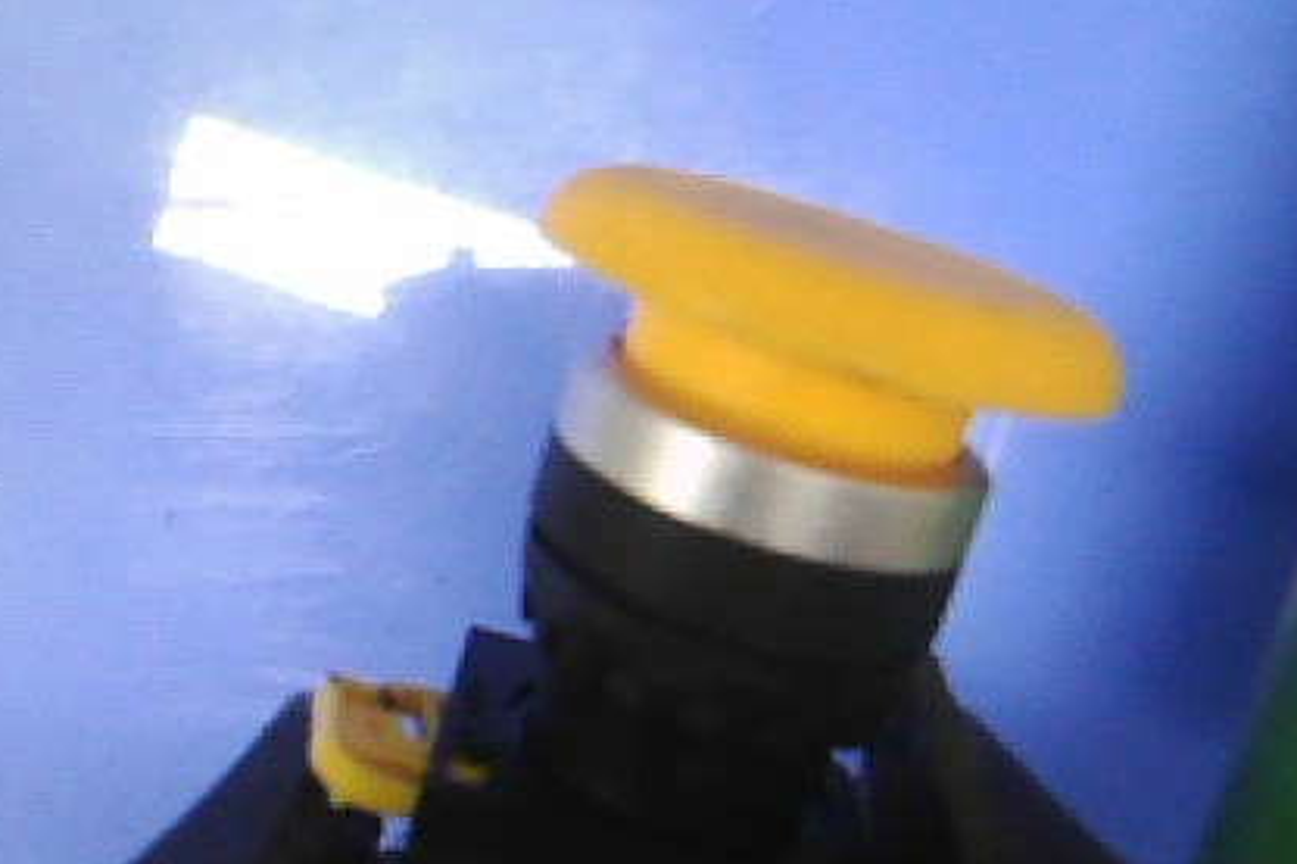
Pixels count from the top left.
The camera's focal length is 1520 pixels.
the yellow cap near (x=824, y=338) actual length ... 0.03 meters
